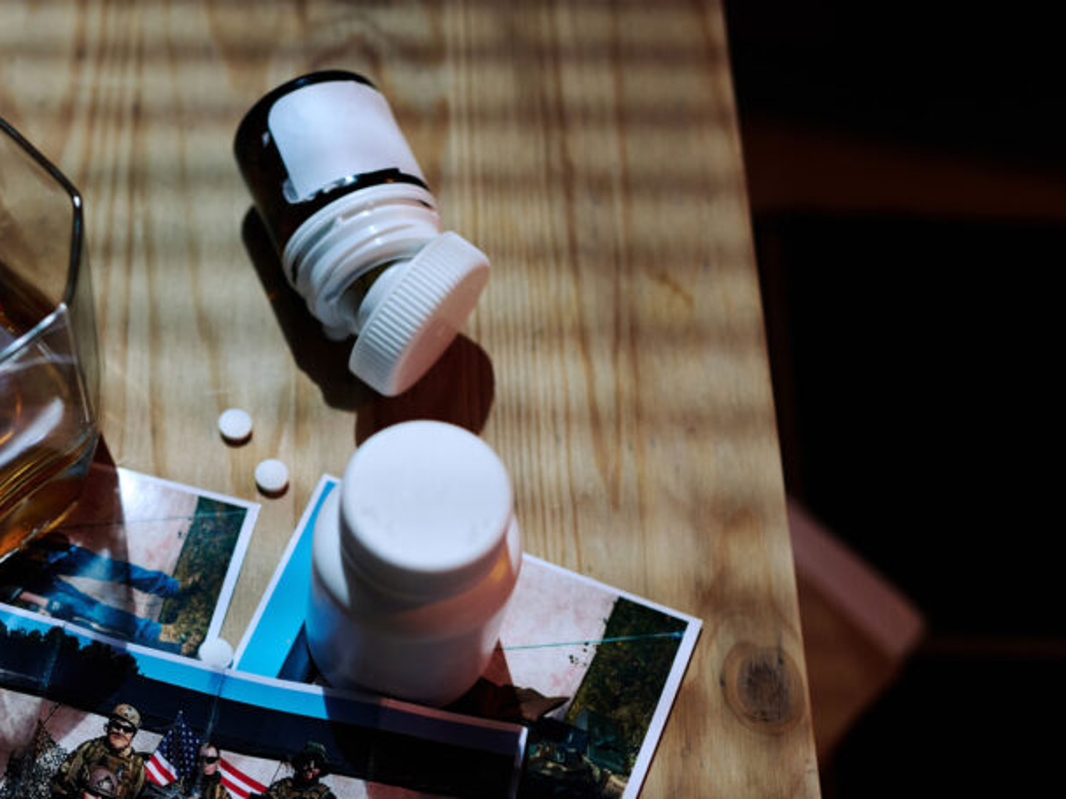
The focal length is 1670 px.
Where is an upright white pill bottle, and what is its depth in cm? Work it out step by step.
Pixel: (414, 565)
Endpoints: (384, 692), (442, 424)
Size in pixels = sqrt((442 - 384)**2 + (692 - 424)**2) = 274 px
True size ~ 5.5 cm
Distance = focal length * true size / size in pixels = 1670 * 5.5 / 274 = 33.5 cm
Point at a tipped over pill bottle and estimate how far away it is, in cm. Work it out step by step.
Pixel: (356, 225)
Endpoints: (284, 84), (428, 365)
Size in pixels = sqrt((428 - 284)**2 + (365 - 84)**2) = 316 px
True size ~ 7.4 cm
Distance = focal length * true size / size in pixels = 1670 * 7.4 / 316 = 39.1 cm
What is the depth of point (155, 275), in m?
0.433
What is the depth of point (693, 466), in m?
0.423
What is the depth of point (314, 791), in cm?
38.5
